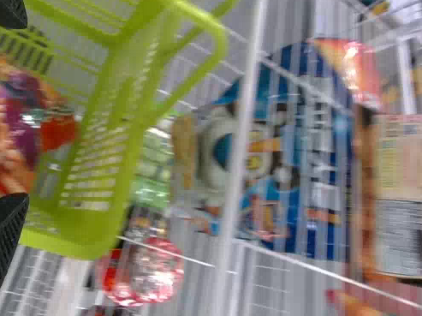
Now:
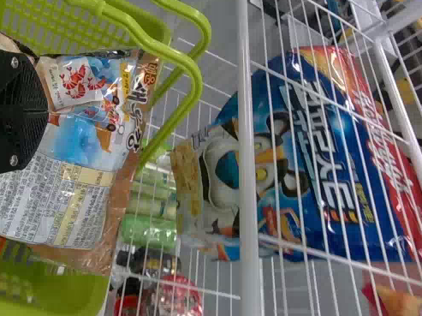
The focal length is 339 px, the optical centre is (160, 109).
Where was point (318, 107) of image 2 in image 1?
[324, 105]
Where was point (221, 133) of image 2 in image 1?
[224, 113]
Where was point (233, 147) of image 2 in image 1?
[232, 130]
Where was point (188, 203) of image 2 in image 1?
[181, 177]
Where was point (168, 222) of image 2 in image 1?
[161, 184]
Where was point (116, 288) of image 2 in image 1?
hidden
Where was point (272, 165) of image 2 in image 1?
[267, 156]
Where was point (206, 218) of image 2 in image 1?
[196, 195]
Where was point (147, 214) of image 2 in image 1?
[143, 174]
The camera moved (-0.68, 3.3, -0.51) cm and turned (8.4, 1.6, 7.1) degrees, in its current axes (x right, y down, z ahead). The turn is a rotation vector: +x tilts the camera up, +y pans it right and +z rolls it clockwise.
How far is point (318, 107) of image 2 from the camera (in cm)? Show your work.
Same point in image 1: (324, 105)
Lens distortion: small
With the camera's turn undone = (324, 105) rotated by (-8.4, -1.6, -7.1) degrees = (315, 135)
Shift in y = 135 − 107 = 28 px
Pixels from centre = 135 − 109 = 26 px
Depth = (focal length × move down − pixels from centre × move ahead) ÷ shift = (339 × 3.3 − 26 × (-0.51)) ÷ 28 = (1118.7 − (-13.26)) ÷ 28 = 1131.96 ÷ 28 = 40.4 cm
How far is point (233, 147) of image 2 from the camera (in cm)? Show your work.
Same point in image 1: (232, 130)
Lens distortion: small
With the camera's turn undone = (232, 130) rotated by (-8.4, -1.6, -7.1) degrees = (229, 172)
Shift in y = 172 − 147 = 25 px
Pixels from centre = 172 − 109 = 63 px
Depth = (focal length × move down − pixels from centre × move ahead) ÷ shift = (339 × 3.3 − 63 × (-0.51)) ÷ 25 = (1118.7 − (-32.13)) ÷ 25 = 1150.83 ÷ 25 = 46.0 cm
